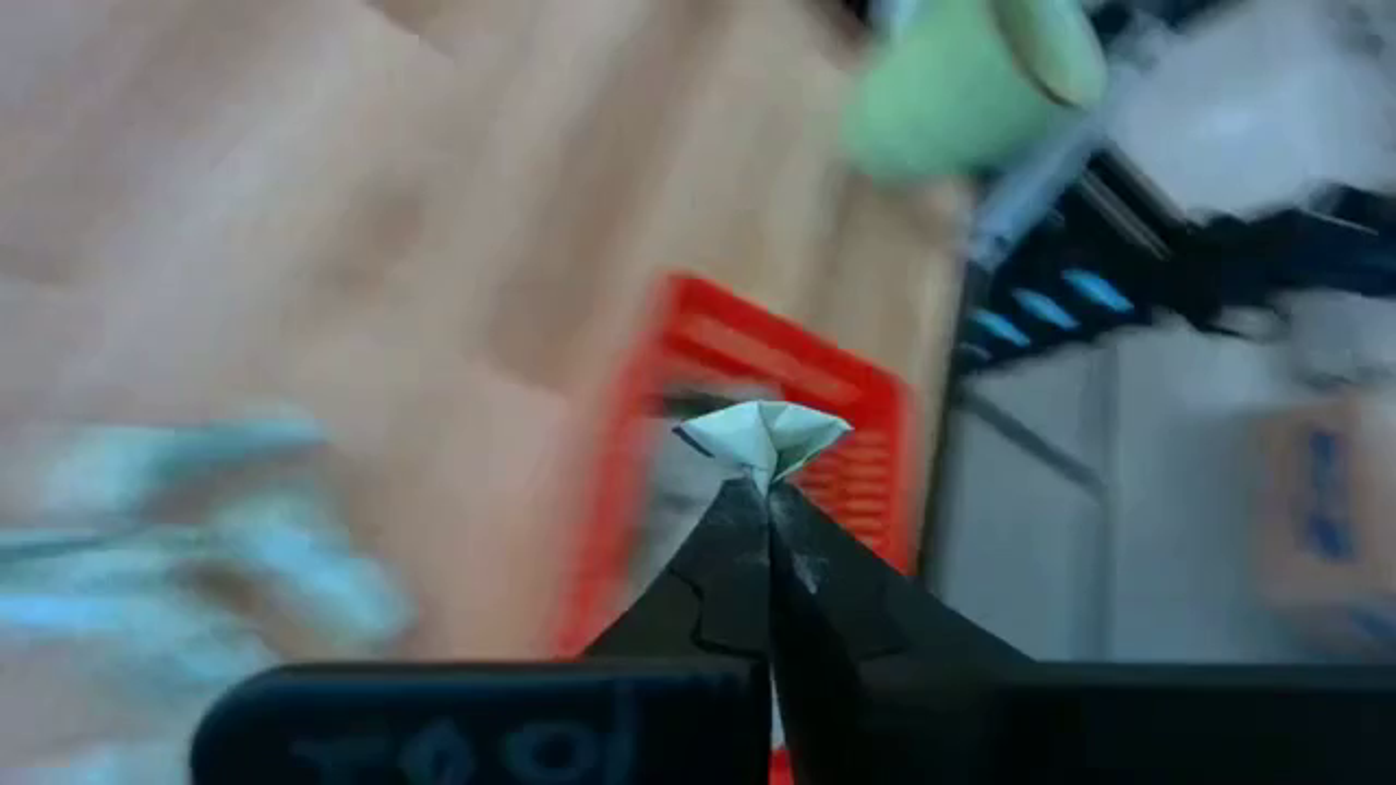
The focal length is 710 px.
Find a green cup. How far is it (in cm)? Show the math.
Pixel: (960, 86)
Endpoints: (856, 91), (1102, 91)
Size in pixels = 1102 - 856 = 246 px
True size ~ 11.4 cm
Depth = focal length * true size / size in pixels = 710 * 11.4 / 246 = 32.9 cm
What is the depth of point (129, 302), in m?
0.197
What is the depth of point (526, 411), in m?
0.251
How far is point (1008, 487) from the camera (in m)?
1.862
